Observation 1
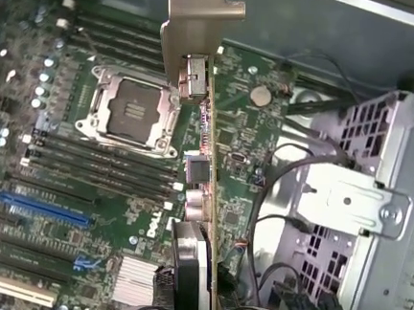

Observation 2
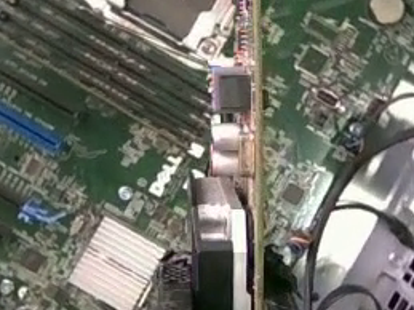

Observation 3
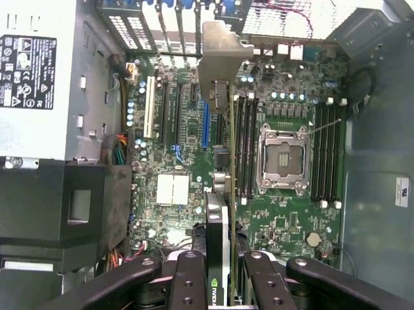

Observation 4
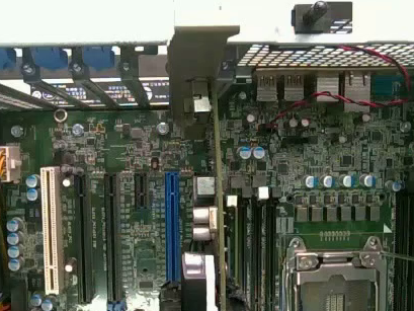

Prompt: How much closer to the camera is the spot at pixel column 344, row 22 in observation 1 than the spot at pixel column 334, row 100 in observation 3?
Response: 10.2 centimetres

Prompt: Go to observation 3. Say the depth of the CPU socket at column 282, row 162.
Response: 37.8 centimetres

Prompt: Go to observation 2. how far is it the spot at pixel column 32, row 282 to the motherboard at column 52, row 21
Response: 15.7 centimetres

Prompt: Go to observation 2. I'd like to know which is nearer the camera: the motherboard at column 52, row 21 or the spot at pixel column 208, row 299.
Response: the spot at pixel column 208, row 299

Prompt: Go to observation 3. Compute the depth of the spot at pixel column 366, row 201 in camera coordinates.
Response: 32.1 centimetres

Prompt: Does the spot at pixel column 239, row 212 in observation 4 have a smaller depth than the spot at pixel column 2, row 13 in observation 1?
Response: yes

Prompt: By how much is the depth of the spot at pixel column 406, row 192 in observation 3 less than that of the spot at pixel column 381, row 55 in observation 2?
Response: 12.6 centimetres

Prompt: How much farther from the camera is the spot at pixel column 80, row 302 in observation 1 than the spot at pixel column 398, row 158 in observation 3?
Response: 9.7 centimetres

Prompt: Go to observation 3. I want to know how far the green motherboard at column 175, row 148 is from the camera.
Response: 38.2 centimetres

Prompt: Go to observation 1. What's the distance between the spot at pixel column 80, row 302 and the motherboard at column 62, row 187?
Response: 11.7 centimetres

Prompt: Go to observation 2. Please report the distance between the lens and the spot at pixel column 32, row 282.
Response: 38.5 centimetres

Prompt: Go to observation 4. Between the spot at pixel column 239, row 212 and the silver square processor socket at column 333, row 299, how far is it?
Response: 9.5 centimetres

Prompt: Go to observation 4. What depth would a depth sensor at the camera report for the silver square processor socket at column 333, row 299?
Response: 29.2 centimetres

